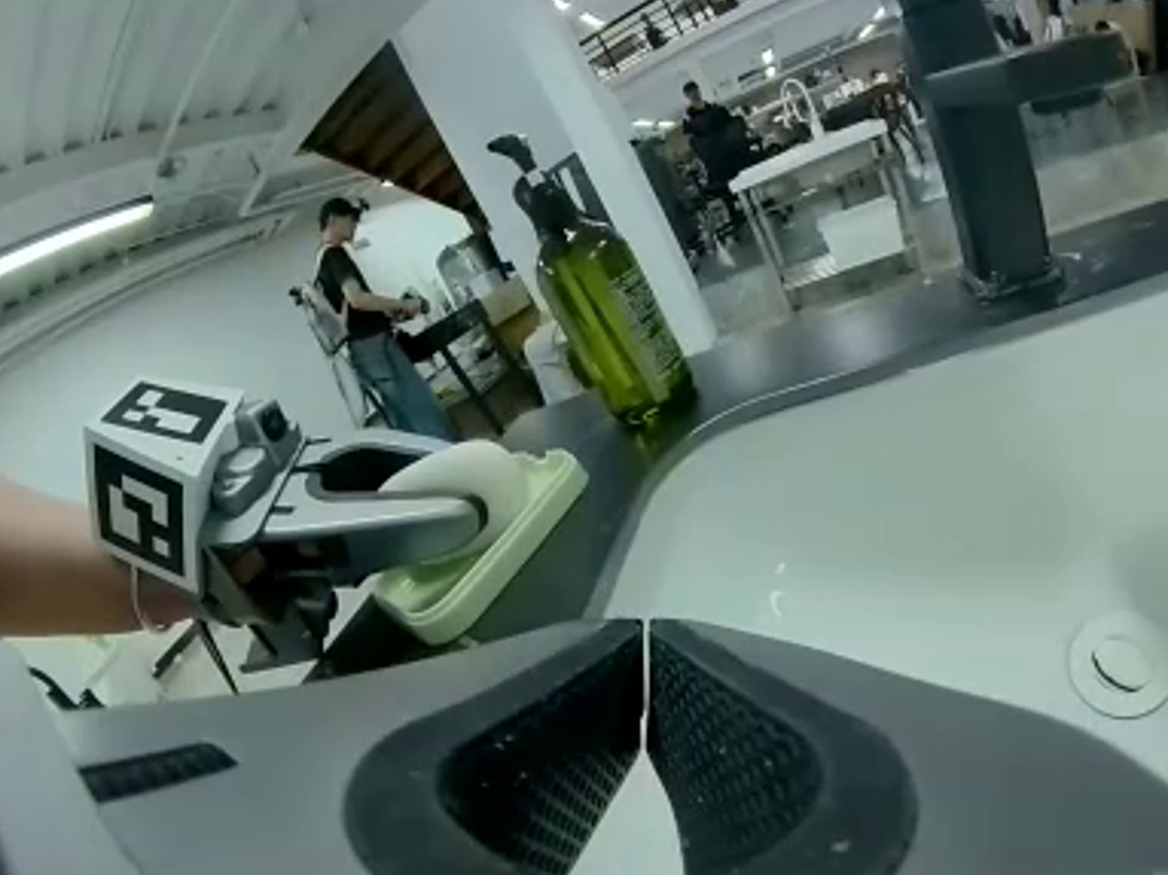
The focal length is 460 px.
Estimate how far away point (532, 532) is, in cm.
22.3
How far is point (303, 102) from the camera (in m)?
2.432
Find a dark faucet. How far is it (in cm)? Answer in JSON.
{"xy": [968, 89], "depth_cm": 13.7}
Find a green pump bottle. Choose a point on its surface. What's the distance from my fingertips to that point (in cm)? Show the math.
Where the fingertips would meet: at (618, 608), depth ≈ 10.7 cm
Green pump bottle: at (596, 291), depth ≈ 25.8 cm
Ahead = object depth - fingertip depth = 25.8 - 10.7 = 15.1 cm
Right of the fingertips ≈ -2.2 cm
Down from the fingertips ≈ -11.2 cm
Straight-line distance = sqrt(ahead^2 + right^2 + down^2) = sqrt(15.1^2 + (-2.2)^2 + (-11.2)^2) = 18.9 cm
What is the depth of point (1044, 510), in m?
0.121
